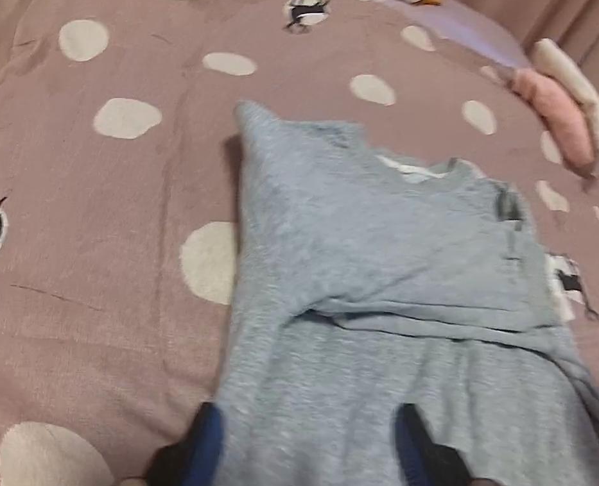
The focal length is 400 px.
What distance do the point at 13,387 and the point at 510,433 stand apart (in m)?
0.314

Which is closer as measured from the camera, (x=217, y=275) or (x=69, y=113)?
(x=217, y=275)

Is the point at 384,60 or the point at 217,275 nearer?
the point at 217,275

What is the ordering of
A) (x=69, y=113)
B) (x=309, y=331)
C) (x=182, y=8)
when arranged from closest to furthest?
1. (x=309, y=331)
2. (x=69, y=113)
3. (x=182, y=8)

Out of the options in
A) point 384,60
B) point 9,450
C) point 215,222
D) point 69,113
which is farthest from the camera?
point 384,60

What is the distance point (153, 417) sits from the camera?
179 millimetres

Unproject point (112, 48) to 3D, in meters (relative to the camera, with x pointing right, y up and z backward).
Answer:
(-0.230, 0.254, -0.412)

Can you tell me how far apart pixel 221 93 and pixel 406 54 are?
33.5 centimetres

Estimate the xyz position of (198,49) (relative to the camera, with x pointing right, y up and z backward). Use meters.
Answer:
(-0.132, 0.261, -0.465)

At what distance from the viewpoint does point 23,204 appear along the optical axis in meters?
0.244

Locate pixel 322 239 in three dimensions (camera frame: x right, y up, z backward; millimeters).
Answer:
(14, 2, -245)

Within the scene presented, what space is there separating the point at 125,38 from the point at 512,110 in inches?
24.87

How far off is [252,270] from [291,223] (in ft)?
0.127

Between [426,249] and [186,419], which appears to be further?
[426,249]

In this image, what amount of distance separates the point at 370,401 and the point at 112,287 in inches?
6.79

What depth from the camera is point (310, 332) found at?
0.240m

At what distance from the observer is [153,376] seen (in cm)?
19.6

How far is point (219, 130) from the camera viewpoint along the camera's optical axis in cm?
36.5

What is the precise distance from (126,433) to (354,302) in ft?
0.500

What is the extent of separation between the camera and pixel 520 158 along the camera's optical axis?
56.9 centimetres

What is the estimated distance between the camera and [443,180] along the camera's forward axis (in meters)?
0.419

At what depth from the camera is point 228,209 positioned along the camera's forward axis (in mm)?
298

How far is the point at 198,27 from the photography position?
481 mm
